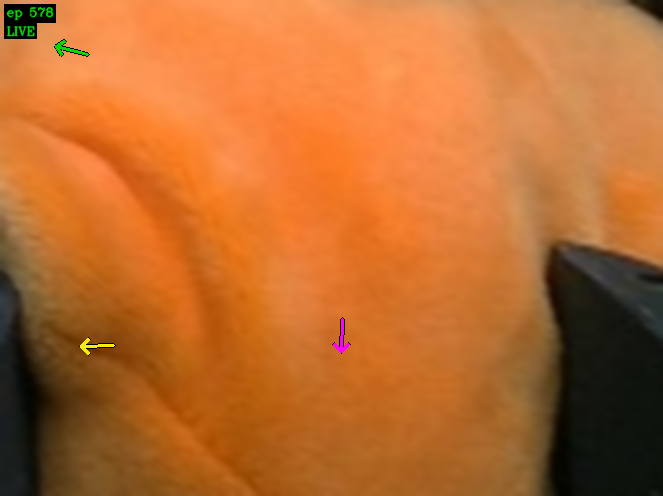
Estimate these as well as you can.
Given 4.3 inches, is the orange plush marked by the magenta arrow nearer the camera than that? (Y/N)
Y
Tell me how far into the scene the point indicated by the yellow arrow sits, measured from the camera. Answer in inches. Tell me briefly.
Estimated at 3.3 inches.
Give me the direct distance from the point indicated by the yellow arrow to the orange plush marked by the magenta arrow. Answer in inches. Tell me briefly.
roughly 0.8 inches
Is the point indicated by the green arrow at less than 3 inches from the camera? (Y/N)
N
